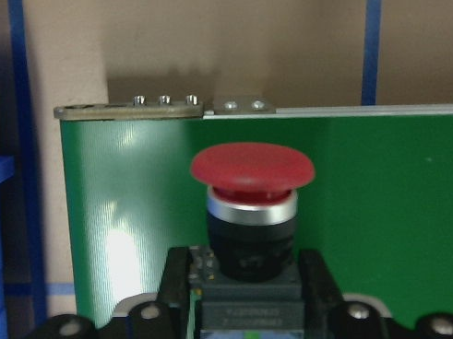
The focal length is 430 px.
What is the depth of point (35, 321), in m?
0.328
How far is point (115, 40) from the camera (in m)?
0.290
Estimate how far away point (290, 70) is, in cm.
29.3
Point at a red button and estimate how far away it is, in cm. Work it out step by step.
Position in the image: (245, 172)
Edges: (192, 173), (314, 173)
Size in the image = 314 − 192 = 122 px
Real size ≈ 3.7 cm
Depth = focal length × real size / size in the image = 430 × 3.7 / 122 = 13.0 cm
